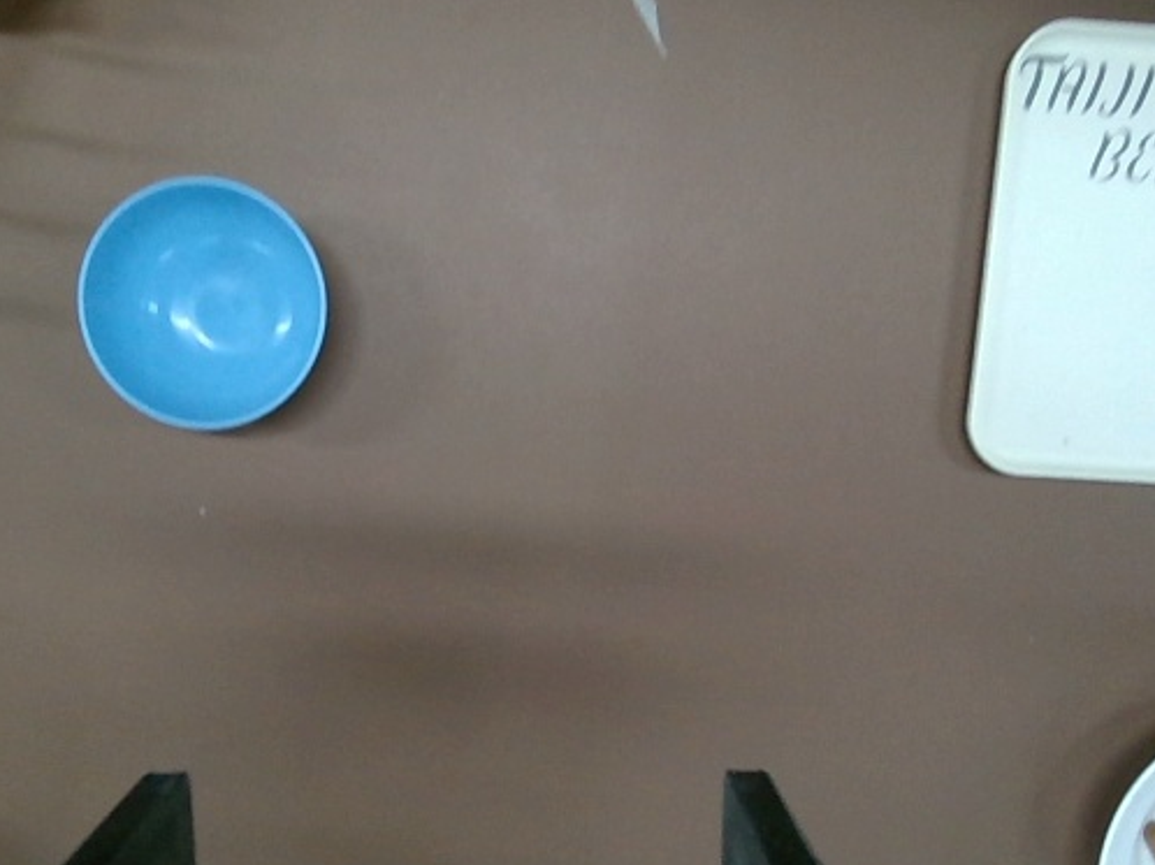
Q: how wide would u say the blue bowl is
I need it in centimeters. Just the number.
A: 13.2
